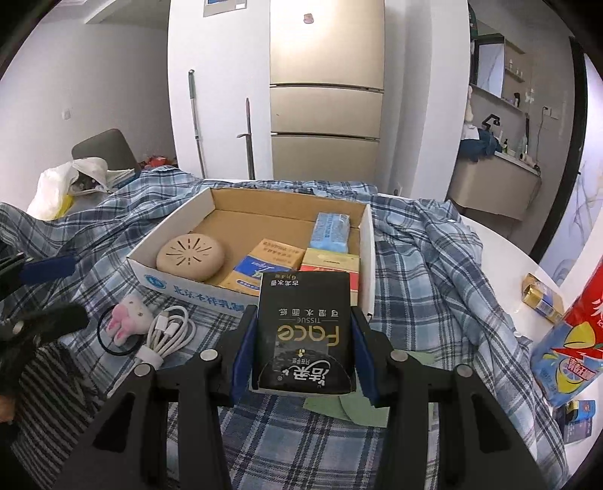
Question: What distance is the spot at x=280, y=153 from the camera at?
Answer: That's 42.0 in.

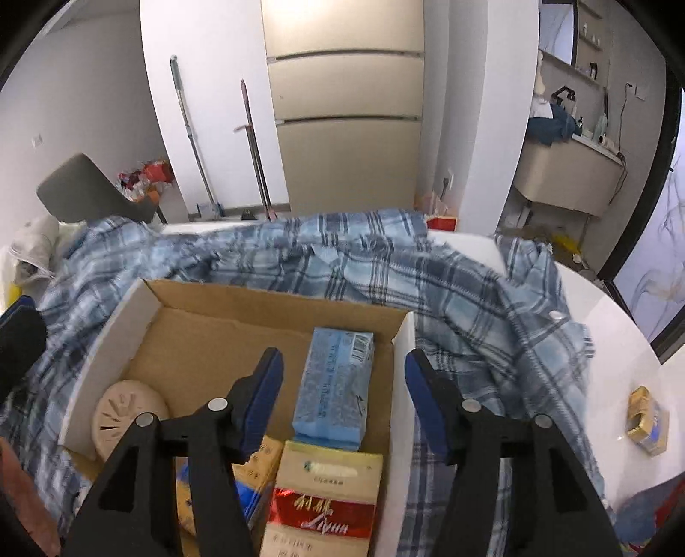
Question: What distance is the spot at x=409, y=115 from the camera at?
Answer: That's 29.4 in.

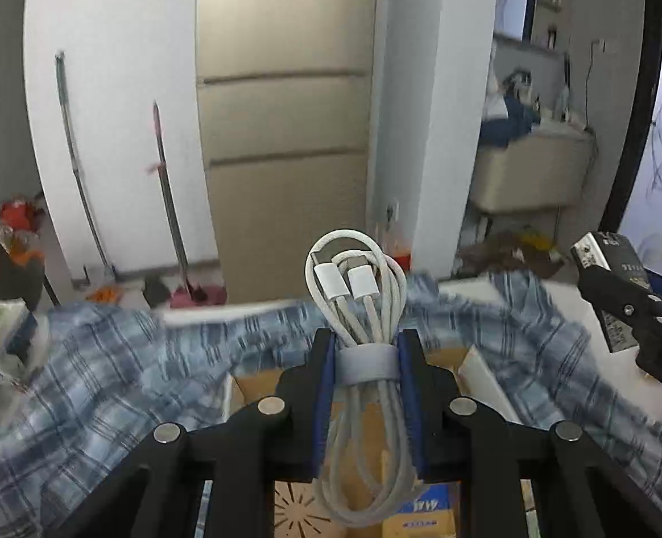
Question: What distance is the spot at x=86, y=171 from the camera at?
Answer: That's 49.8 in.

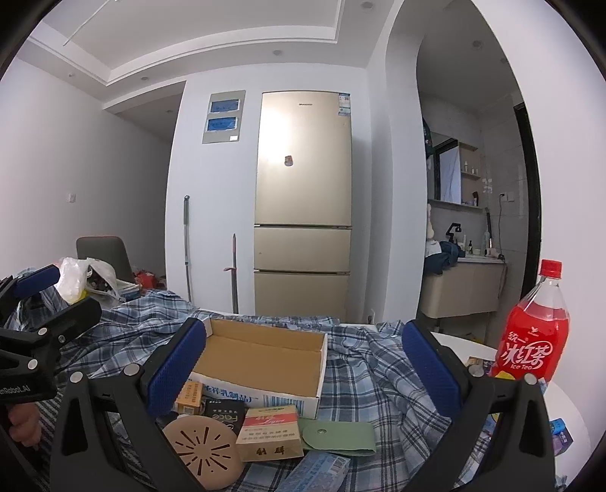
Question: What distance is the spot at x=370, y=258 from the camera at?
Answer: That's 67.0 in.

